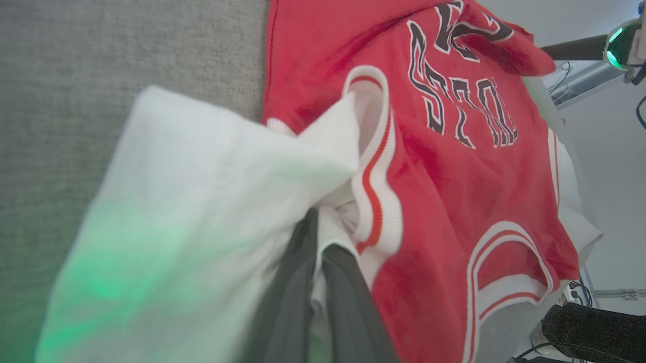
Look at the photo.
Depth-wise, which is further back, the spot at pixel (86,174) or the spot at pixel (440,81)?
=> Depth comparison of the spot at pixel (86,174) and the spot at pixel (440,81): the farther is the spot at pixel (440,81).
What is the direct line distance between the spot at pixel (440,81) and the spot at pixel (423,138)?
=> distance from the spot at pixel (440,81) to the spot at pixel (423,138) is roughly 6.2 centimetres
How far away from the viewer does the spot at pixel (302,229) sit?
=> From the lens, the spot at pixel (302,229) is about 8.1 centimetres away.
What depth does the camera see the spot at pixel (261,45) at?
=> The distance from the camera to the spot at pixel (261,45) is 10.0 centimetres.
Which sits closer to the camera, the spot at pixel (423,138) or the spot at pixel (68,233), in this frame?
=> Of the spot at pixel (423,138) and the spot at pixel (68,233), the one in front from the camera's view is the spot at pixel (68,233).
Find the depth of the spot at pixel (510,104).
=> The range from the camera to the spot at pixel (510,104) is 22.8 centimetres.
